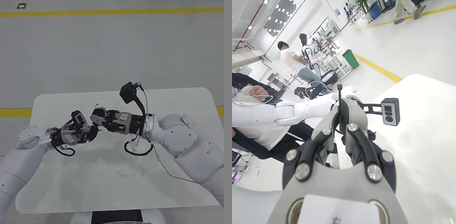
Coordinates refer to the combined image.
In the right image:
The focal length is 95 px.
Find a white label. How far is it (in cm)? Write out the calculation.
Pixel: (340, 209)
Endpoints: (301, 209), (378, 209)
Span in the image = 378 − 301 = 77 px
Physical span ≈ 3.9 cm
Depth = focal length × physical span ÷ span in the image = 95 × 3.9 ÷ 77 = 4.8 cm
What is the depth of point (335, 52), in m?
2.629
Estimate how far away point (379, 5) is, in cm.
424.5
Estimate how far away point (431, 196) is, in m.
0.253
